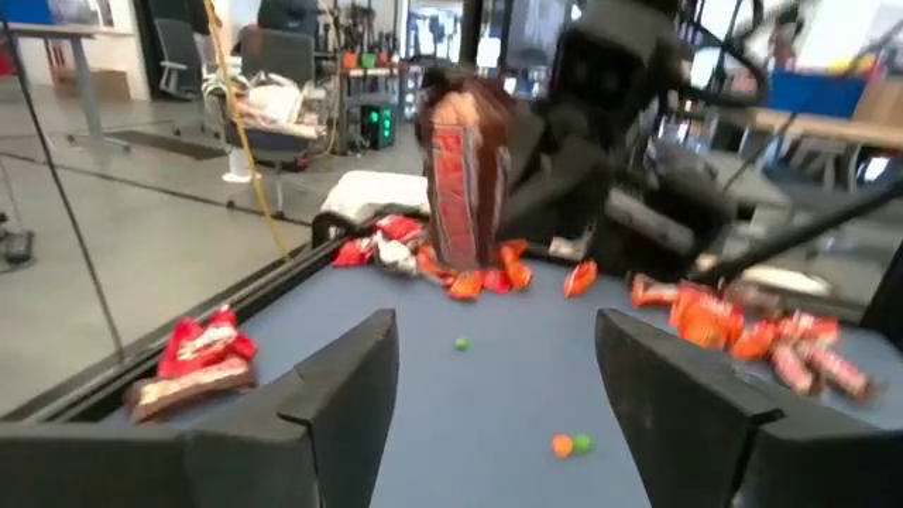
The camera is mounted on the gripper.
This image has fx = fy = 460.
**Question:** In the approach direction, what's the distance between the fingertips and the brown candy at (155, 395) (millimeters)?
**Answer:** 193 millimeters

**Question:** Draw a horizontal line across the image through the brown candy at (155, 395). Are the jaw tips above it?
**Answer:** yes

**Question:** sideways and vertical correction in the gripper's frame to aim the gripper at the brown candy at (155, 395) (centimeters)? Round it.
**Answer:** left by 24 centimeters, then down by 16 centimeters

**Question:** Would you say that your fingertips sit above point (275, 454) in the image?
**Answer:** yes

